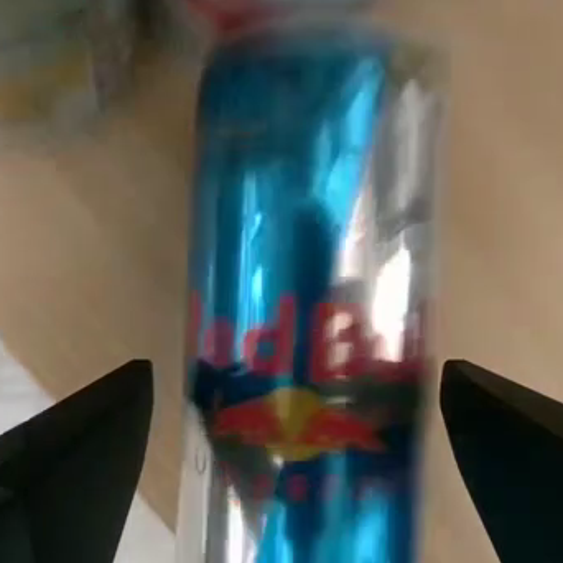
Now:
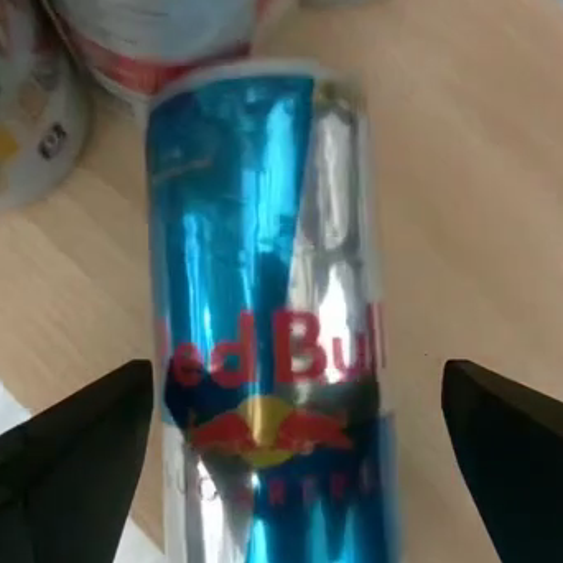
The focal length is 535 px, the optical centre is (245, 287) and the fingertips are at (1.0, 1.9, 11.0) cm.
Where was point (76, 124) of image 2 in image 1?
[125, 56]
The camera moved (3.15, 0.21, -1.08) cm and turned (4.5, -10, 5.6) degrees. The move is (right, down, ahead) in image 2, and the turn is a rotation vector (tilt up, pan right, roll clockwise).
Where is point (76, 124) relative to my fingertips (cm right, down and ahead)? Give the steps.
In image 1: (125, 56)
Lens distortion: small
With the camera's turn undone = (125, 56) rotated by (-4.5, 10, -5.6) degrees = (204, 117)
Disparity in x = 204 - 76 = 128 px
Pixels from centre = 204 - 245 = -41 px
Depth = (focal length * move right - pixels from centre * move ahead) / disparity = (535 * 3.15 - (-41) * (-1.08)) / 128 = (1685.25 - 44.28) / 128 = 1640.97 / 128 = 12.8 cm
Right of the camera = (x - centre x) * depth / focal length = (76 - 245) * 12.8 / 535 = -4.0 cm
Down from the camera = (y - centre y) * depth / focal length = (124 - 287) * 12.8 / 535 = -3.9 cm
Offset = (right, down, depth) - fingertips = (-4.0, -3.9, 12.8) - (1.0, 1.9, 11.0) = (-5.0, -5.8, 1.8) cm
Would closing now pinch that exact spot? no
